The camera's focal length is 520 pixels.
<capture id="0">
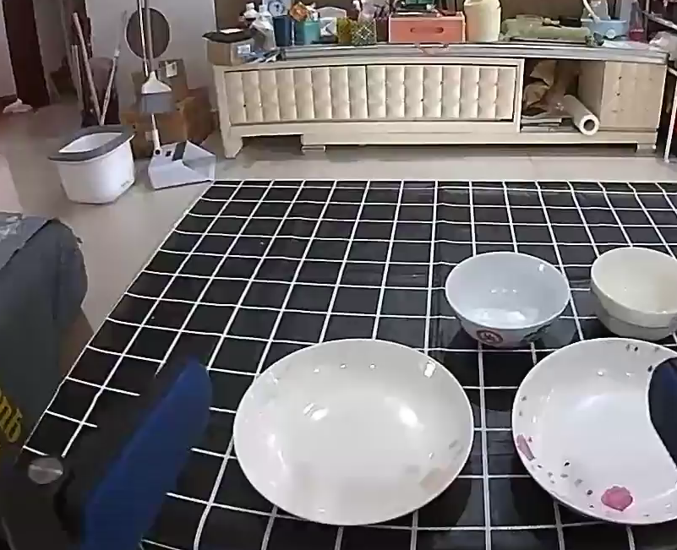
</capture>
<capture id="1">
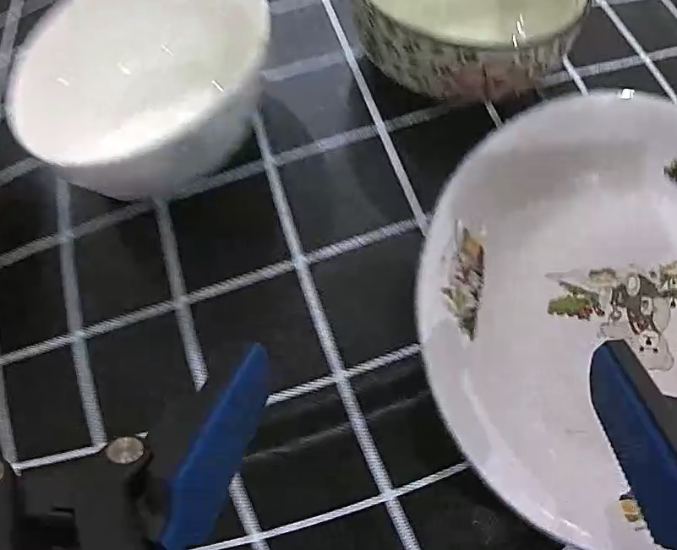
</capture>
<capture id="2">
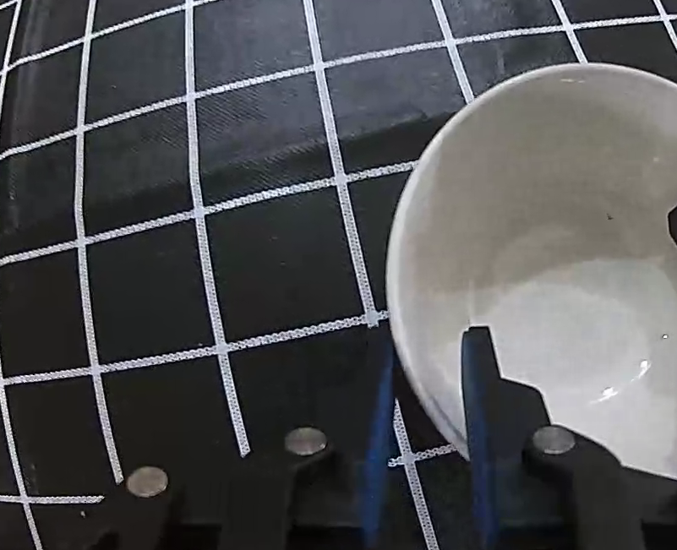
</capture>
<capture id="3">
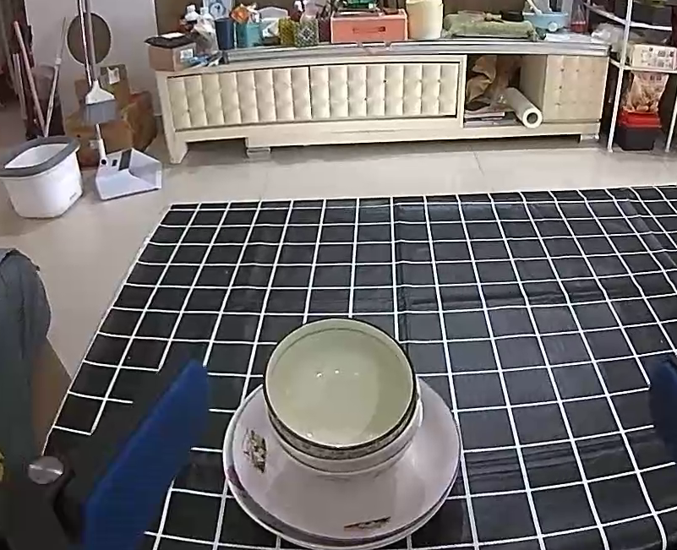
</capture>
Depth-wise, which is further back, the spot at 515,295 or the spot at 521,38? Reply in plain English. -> It's the spot at 521,38.
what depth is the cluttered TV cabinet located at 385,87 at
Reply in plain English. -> Roughly 176.0cm from the viewpoint.
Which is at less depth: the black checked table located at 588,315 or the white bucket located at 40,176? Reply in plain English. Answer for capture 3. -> The nearer one is the black checked table.
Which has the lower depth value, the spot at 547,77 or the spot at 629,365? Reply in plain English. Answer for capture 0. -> Pretty sure it's the spot at 629,365.
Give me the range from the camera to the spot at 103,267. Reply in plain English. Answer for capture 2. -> Somewhere near 17.5cm.
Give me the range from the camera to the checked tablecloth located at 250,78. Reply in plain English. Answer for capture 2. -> Maybe 18.1cm.
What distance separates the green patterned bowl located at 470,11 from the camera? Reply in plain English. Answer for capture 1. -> That's 22.2cm.
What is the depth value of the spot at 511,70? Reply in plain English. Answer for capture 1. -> Its depth is about 17.2cm.
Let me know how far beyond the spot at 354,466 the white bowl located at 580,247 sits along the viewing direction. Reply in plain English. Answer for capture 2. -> My estimate is 7.1cm.
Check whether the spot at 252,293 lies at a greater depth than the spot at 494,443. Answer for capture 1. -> yep
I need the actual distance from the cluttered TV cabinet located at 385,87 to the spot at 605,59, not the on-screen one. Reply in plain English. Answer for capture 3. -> Close to 87.1cm.
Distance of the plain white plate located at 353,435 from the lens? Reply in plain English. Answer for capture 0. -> Maybe 39.9cm.
